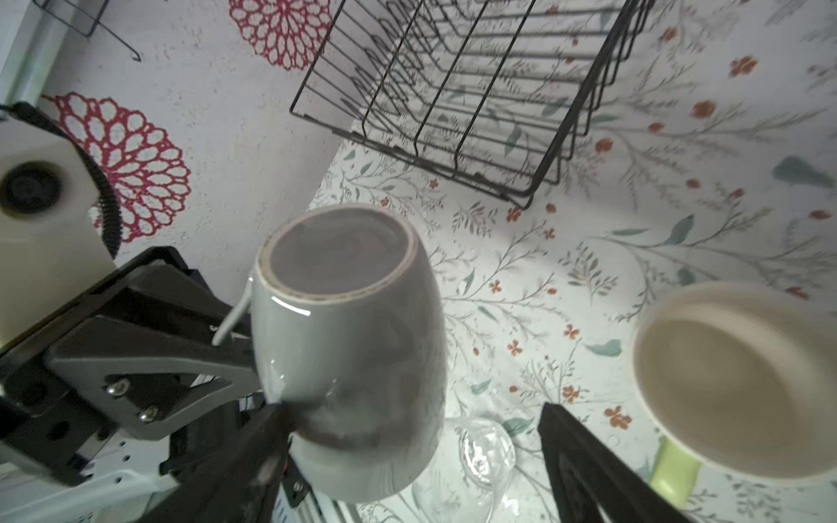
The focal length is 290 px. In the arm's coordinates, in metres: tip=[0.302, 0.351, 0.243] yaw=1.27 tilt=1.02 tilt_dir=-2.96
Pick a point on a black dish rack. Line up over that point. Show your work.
Black dish rack: at (463, 86)
Where the gripper would land: (562, 394)
Offset right in the image: about -0.062 m
Offset up in the image: about 0.383 m
Image right, in the arm's axes = (cos(yaw), sin(yaw)) = (cos(1.27), sin(1.27)) = (0.296, 0.955)
Image up, in the arm's axes = (-sin(yaw), cos(yaw)) = (-0.955, 0.296)
Move = offset right * image right + offset up * image up = -0.062 * (0.296, 0.955) + 0.383 * (-0.955, 0.296) = (-0.384, 0.054) m
Target = tip + move = (0.302, 0.351) + (-0.384, 0.054) = (-0.082, 0.405) m
Length of the move = sqrt((-0.384)^2 + 0.054^2) = 0.388 m
Lined up before the move (within 0.02 m)? 0.388 >= 0.02, so no
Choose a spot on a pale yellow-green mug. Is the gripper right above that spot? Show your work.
Pale yellow-green mug: at (733, 354)
Where the gripper would land: (562, 394)
Offset right in the image: about 0.118 m
Offset up in the image: about 0.026 m
Image right, in the arm's axes = (cos(yaw), sin(yaw)) = (cos(1.27), sin(1.27)) = (0.296, 0.955)
Image up, in the arm's axes = (-sin(yaw), cos(yaw)) = (-0.955, 0.296)
Move = offset right * image right + offset up * image up = 0.118 * (0.296, 0.955) + 0.026 * (-0.955, 0.296) = (0.010, 0.120) m
Target = tip + move = (0.302, 0.351) + (0.010, 0.120) = (0.312, 0.471) m
Length of the move = sqrt(0.010^2 + 0.120^2) = 0.120 m
Lined up (within 0.02 m)? 0.120 >= 0.02, so no
